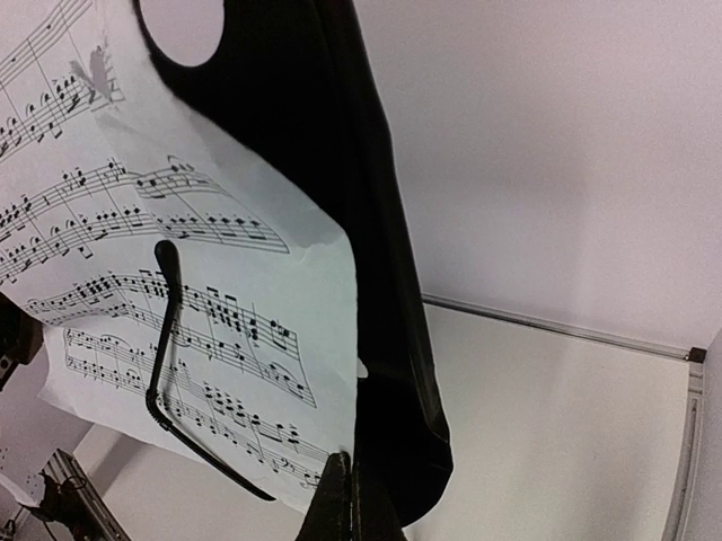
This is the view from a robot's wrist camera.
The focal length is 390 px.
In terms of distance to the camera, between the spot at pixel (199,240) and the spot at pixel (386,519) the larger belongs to the spot at pixel (199,240).
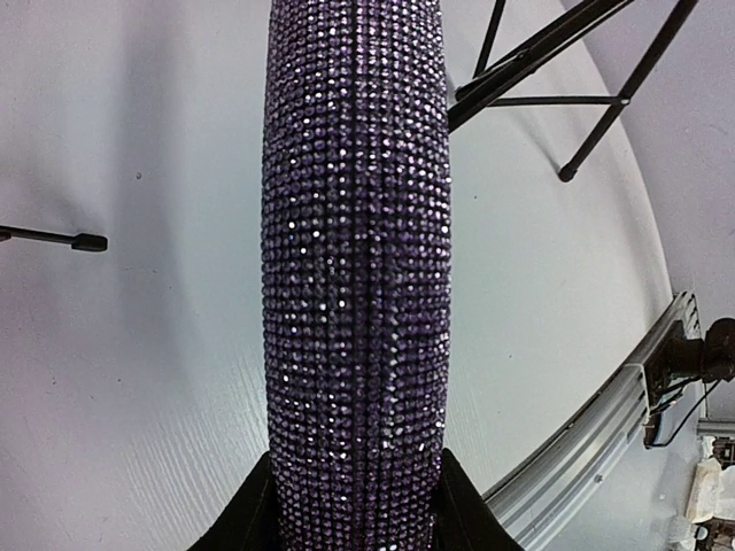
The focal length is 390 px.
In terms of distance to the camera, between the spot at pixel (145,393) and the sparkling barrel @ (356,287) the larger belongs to the spot at pixel (145,393).
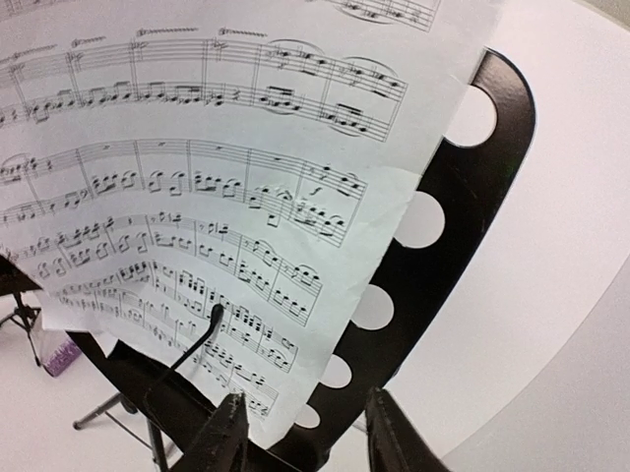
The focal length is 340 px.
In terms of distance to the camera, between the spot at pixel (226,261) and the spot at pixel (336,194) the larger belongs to the spot at pixel (226,261).
